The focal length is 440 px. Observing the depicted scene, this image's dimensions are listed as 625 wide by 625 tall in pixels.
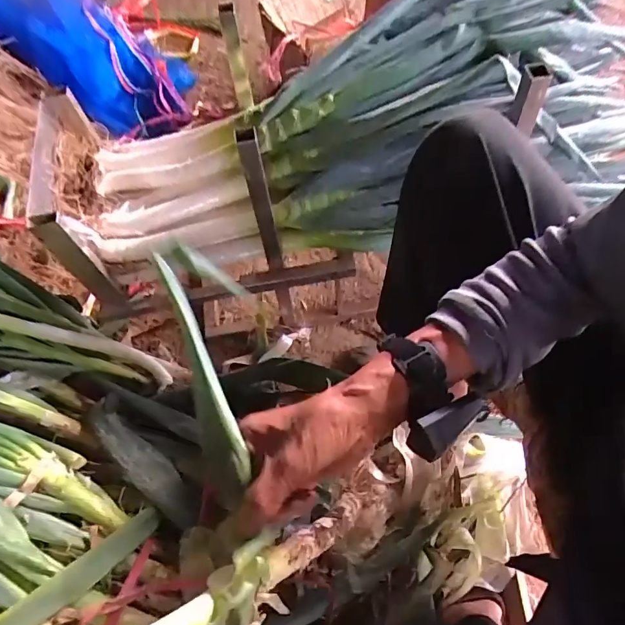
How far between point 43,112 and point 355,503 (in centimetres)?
75.1

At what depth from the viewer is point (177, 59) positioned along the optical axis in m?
1.310

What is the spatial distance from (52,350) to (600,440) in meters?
0.828

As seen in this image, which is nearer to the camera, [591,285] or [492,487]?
[591,285]

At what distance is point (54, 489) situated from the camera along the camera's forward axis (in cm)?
60.1

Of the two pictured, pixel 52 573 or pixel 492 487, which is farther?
pixel 492 487

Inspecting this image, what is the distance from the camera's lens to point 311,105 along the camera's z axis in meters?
0.673

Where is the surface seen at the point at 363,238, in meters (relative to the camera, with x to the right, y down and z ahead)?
(0.084, -0.111, 0.715)

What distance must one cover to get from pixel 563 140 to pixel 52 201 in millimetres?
720

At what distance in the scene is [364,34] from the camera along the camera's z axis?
689 millimetres

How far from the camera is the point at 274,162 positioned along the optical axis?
72.2 cm

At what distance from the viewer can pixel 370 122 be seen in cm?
66.1

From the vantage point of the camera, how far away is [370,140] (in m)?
0.666

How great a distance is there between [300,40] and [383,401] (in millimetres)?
1018

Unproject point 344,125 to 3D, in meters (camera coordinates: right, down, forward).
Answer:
(0.049, -0.253, 0.662)

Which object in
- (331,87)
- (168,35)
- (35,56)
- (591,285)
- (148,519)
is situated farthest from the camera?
(168,35)

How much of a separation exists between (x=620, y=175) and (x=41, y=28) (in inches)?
50.41

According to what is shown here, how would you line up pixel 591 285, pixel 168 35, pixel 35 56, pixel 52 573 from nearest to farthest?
pixel 591 285, pixel 52 573, pixel 35 56, pixel 168 35

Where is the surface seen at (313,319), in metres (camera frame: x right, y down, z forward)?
(0.006, 0.021, 0.888)

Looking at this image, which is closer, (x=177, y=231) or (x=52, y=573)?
(x=52, y=573)

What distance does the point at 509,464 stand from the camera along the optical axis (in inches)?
26.46

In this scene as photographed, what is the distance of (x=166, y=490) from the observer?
64.1cm

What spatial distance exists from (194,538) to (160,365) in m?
0.322
